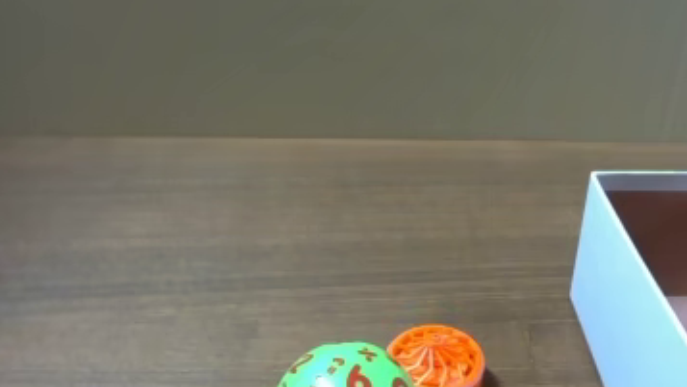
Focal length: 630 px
**Question:** What depth does the camera see the point at <632, 257> at? (Unit: mm) Tell me briefly.
**Answer:** I'd estimate 283 millimeters.

**Question:** Depth-wise, which is further back, the point at <347, 191> or the point at <2, 106>? Tell me briefly.
**Answer:** The point at <2, 106>, I'd say.

**Question:** How far is the point at <449, 103> located from the point at <347, 191>? (Unit: mm) Tell me briefly.
**Answer:** I get 153 millimeters.

**Question:** From where this photo was taken, how far away is the point at <449, 103>? (Unit: mm) Tell me briefly.
**Answer:** Roughly 613 millimeters.

**Question:** Which one is more in the foreground, the point at <197, 341> or the point at <306, 149>? Tell me briefly.
**Answer:** Going with the point at <197, 341>.

